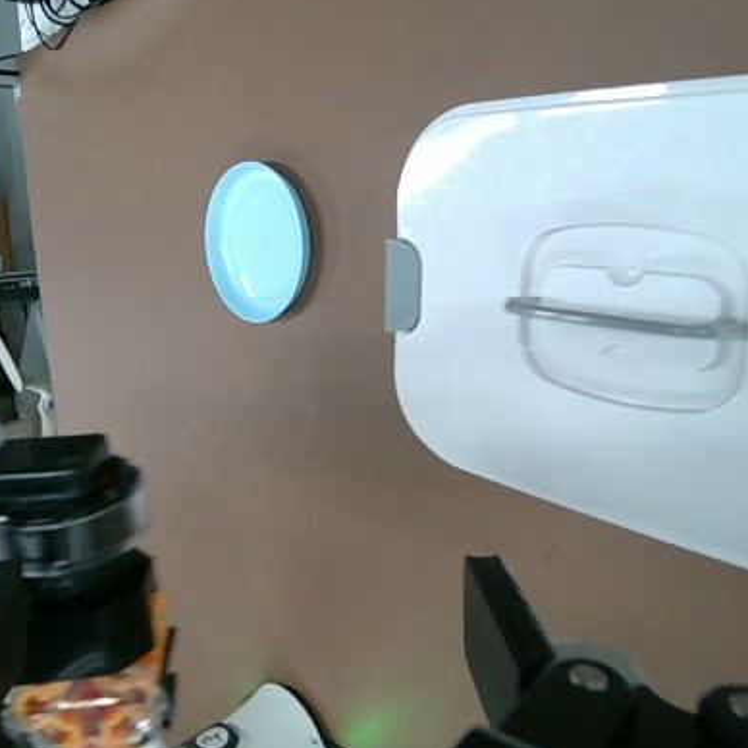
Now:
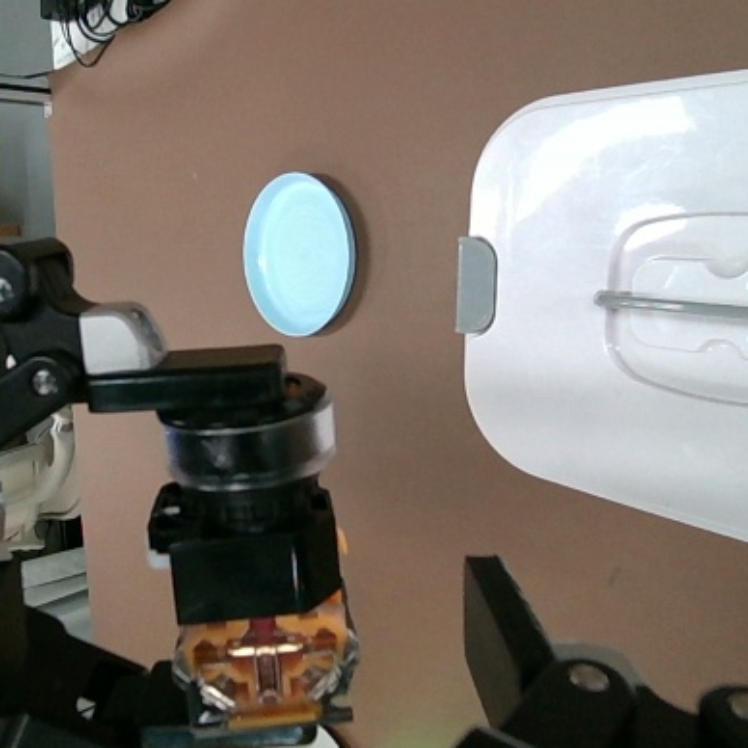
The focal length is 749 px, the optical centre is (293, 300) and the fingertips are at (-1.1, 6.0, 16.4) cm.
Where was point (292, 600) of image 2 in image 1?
[104, 664]
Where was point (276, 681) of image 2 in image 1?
[98, 729]
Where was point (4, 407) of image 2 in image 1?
out of view
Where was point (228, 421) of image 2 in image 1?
[47, 515]
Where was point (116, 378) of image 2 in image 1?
out of view
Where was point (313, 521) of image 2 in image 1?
[130, 593]
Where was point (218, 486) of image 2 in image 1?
[38, 573]
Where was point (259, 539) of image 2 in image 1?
[76, 614]
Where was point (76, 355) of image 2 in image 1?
out of view
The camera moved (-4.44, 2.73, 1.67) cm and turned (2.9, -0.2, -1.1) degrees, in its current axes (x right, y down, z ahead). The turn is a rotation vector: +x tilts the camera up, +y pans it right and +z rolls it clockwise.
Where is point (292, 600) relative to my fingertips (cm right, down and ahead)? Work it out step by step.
Same point in image 1: (104, 664)
Lens distortion: small
Corrected for the turn = (104, 664) rotated by (-2.9, 0.2, 1.1) degrees = (94, 708)
Parallax in x = 94 - 292 = -198 px
Pixels from centre = 94 - 293 = -199 px
Depth = (focal length · move right - pixels from centre · move ahead) / parallax = (749 · (-4.44) - (-199) · 1.67) / (-198) = (-3325.56 - (-332.33)) / (-198) = -2993.23 / (-198) = 15.1 cm
Right of the camera = (x - centre x) · depth / focal length = (292 - 293) · 15.1 / 749 = 0.0 cm
Down from the camera = (y - centre y) · depth / focal length = (600 - 300) · 15.1 / 749 = 6.0 cm
Offset = (right, down, depth) - fingertips = (0.0, 6.0, 15.1) - (-1.1, 6.0, 16.4) = (1.1, 0.0, -1.3) cm
Between the fingers? yes
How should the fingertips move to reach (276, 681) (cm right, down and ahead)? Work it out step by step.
Same point in image 1: (98, 729)
Lens distortion: small
Corrected for the turn = (98, 729) rotated by (-2.9, 0.2, 1.1) degrees = (86, 776)
Parallax in x = 86 - 276 = -190 px
Pixels from centre = 86 - 293 = -207 px
Depth = (focal length · move right - pixels from centre · move ahead) / parallax = (749 · (-4.44) - (-207) · 1.67) / (-190) = (-3325.56 - (-345.69)) / (-190) = -2979.87 / (-190) = 15.7 cm
Right of the camera = (x - centre x) · depth / focal length = (276 - 293) · 15.7 / 749 = -0.4 cm
Down from the camera = (y - centre y) · depth / focal length = (681 - 300) · 15.7 / 749 = 8.0 cm
Offset = (right, down, depth) - fingertips = (-0.4, 8.0, 15.7) - (-1.1, 6.0, 16.4) = (0.7, 2.0, -0.7) cm
Between the fingers? no
